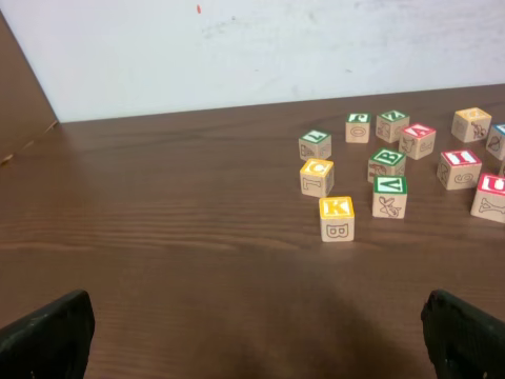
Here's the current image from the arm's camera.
To come in line with the gripper, the block seen at (x=497, y=187) has to travel across the image to the left.
To reach the block seen at (x=497, y=187), the cube seen at (x=389, y=203) would have to move horizontally in the image, toward the right.
